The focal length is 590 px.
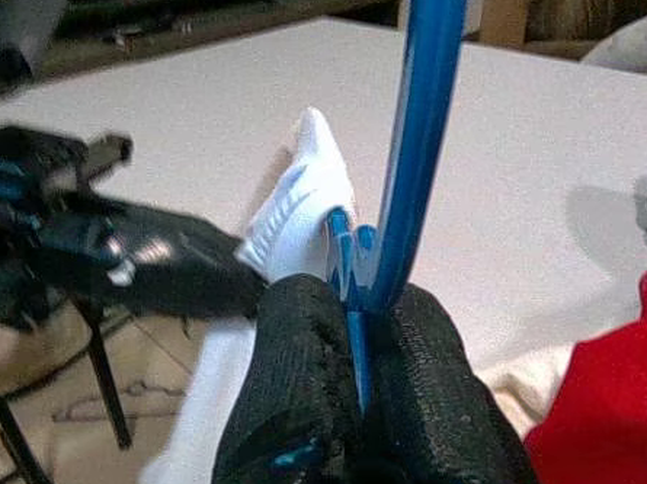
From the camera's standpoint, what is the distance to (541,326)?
1.189 ft

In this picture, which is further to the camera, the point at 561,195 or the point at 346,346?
the point at 561,195

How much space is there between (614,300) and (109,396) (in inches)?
35.76

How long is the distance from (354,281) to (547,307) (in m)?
0.33

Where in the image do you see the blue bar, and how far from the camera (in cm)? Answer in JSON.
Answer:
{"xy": [425, 109], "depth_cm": 5.6}

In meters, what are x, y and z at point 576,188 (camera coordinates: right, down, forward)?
(0.222, -0.047, 0.520)

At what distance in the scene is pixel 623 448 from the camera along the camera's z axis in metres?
0.21

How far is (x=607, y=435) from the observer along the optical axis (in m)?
0.22

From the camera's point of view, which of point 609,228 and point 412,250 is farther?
point 609,228

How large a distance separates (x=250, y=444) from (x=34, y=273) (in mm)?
129

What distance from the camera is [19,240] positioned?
0.526 ft

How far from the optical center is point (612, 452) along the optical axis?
8.58 inches

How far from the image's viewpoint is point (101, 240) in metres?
0.16

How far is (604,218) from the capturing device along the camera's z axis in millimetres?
476

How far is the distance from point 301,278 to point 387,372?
0.02 metres

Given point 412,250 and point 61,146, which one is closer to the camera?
point 412,250

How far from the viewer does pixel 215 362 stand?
0.568 ft

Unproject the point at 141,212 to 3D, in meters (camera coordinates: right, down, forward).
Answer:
(-0.054, -0.009, 0.171)
